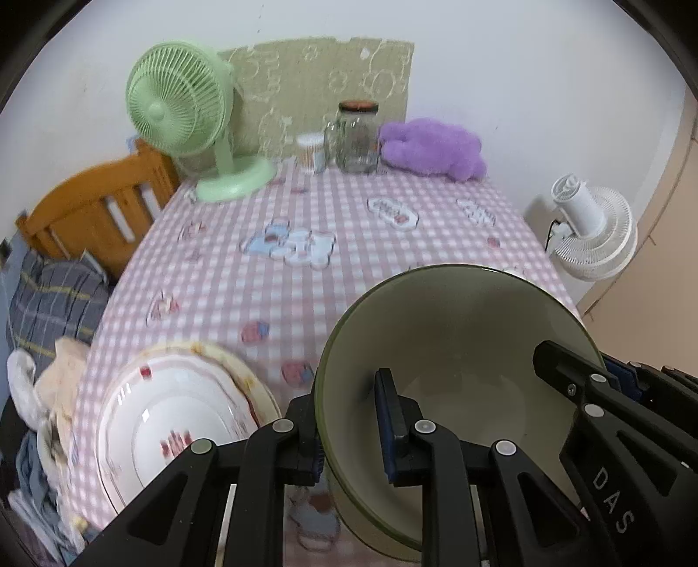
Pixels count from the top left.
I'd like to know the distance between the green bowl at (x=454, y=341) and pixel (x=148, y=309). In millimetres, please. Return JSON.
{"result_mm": 357}
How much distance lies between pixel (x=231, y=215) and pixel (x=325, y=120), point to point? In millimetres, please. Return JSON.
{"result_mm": 294}
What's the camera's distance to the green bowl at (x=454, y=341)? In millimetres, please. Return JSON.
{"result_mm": 138}
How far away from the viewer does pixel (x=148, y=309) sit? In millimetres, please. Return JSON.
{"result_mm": 285}
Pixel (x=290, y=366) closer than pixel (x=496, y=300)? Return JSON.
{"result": false}
